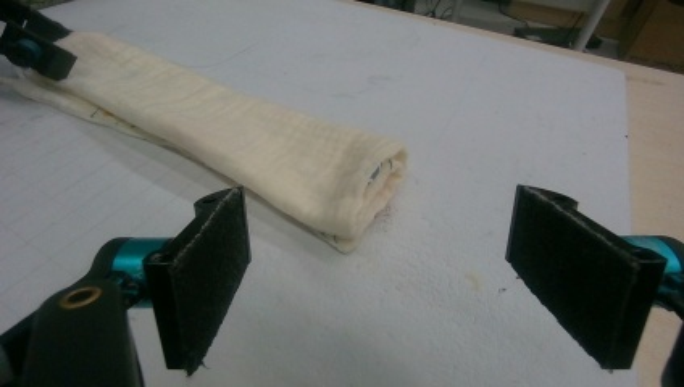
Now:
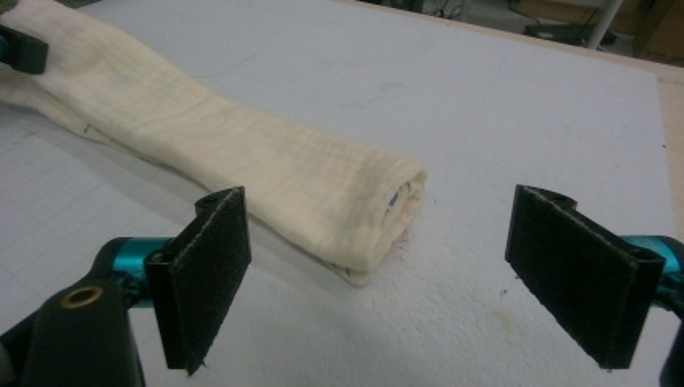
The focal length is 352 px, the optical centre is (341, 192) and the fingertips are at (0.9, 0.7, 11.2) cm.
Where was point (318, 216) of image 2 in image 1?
[308, 190]
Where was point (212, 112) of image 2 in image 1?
[212, 97]
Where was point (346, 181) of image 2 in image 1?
[334, 160]
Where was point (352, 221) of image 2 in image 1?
[338, 194]
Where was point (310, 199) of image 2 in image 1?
[301, 175]
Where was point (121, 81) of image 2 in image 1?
[130, 74]
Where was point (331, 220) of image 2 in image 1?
[320, 194]
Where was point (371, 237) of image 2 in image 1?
[354, 205]
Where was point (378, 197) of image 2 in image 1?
[361, 172]
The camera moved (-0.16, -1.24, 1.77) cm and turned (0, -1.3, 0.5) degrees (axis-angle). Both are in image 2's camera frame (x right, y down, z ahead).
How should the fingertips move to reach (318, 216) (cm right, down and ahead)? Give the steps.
Same point in image 1: (308, 190)
Lens distortion: small
Without the rotation = (308, 190) rotated by (0, 1.3, -0.5) degrees = (316, 190)
Parallax in y = 190 - 216 = -26 px
Pixels from centre = 190 - 192 = -2 px
Depth = (focal length * move down - pixels from centre * move ahead) / parallax = (352 * (-1.24) - (-2) * 1.77) / (-26) = (-436.48 - (-3.54)) / (-26) = -432.94 / (-26) = 16.7 cm
Right of the camera = (x - centre x) * depth / focal length = (318 - 341) * 16.7 / 352 = -1.1 cm
Down from the camera = (y - centre y) * depth / focal length = (216 - 192) * 16.7 / 352 = 1.1 cm
From the fingertips = (right, down, depth) - fingertips = (-1.1, 1.1, 16.7) - (0.9, 0.7, 11.2) = (-2.0, 0.4, 5.5) cm
Between the fingers? no
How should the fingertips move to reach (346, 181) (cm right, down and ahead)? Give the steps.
Same point in image 1: (334, 160)
Lens distortion: small
Without the rotation = (334, 160) rotated by (0, 1.3, -0.5) degrees = (342, 160)
Parallax in y = 160 - 181 = -21 px
Pixels from centre = 160 - 192 = -32 px
Depth = (focal length * move down - pixels from centre * move ahead) / parallax = (352 * (-1.24) - (-32) * 1.77) / (-21) = (-436.48 - (-56.64)) / (-21) = -379.84 / (-21) = 18.1 cm
Right of the camera = (x - centre x) * depth / focal length = (346 - 341) * 18.1 / 352 = 0.3 cm
Down from the camera = (y - centre y) * depth / focal length = (181 - 192) * 18.1 / 352 = -0.6 cm
From the fingertips = (right, down, depth) - fingertips = (0.3, -0.6, 18.1) - (0.9, 0.7, 11.2) = (-0.6, -1.3, 6.9) cm
Between the fingers? no
